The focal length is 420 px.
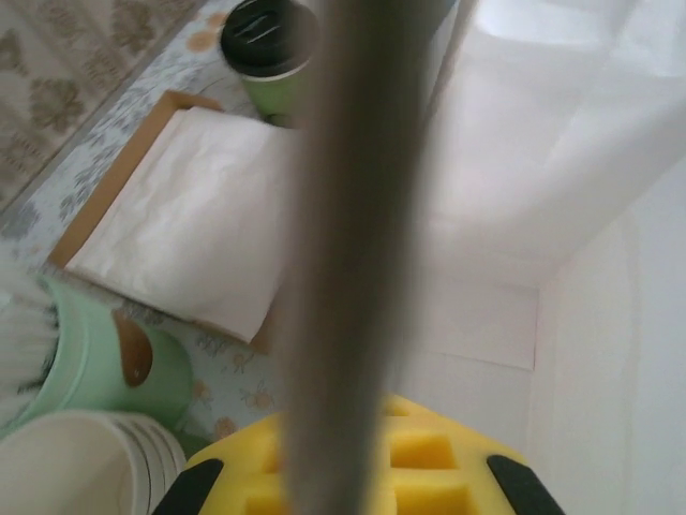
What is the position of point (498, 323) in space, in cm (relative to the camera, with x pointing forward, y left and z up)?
(34.5, -12.6, -5.4)

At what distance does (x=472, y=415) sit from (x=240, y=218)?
25.4 centimetres

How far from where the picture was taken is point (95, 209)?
15.50 inches

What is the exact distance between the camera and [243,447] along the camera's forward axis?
68mm

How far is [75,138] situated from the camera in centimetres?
50.3

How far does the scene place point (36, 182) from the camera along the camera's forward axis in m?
0.475

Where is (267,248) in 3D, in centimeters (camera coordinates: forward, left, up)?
(34.9, 6.6, 0.8)

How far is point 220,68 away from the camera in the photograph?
516 millimetres

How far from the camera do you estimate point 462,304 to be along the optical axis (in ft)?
1.150

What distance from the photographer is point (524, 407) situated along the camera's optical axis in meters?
0.322

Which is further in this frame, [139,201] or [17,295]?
[139,201]

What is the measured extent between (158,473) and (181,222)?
229mm

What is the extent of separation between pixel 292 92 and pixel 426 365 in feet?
0.893

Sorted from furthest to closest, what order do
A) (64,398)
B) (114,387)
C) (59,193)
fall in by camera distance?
(59,193), (114,387), (64,398)

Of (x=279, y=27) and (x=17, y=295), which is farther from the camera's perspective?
(x=279, y=27)

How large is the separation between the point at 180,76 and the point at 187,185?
20.6cm

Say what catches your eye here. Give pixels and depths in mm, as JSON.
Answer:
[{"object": "brown cardboard tray", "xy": [113, 177], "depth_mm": 403}]

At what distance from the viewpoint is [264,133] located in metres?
0.411
